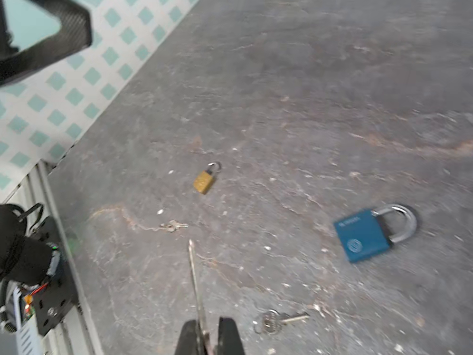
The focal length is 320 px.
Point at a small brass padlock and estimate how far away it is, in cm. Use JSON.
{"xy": [204, 180], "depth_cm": 41.8}
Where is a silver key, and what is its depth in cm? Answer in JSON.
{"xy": [270, 321], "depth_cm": 29.6}
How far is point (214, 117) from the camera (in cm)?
48.4
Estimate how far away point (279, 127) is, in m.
0.41
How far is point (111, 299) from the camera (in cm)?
41.5
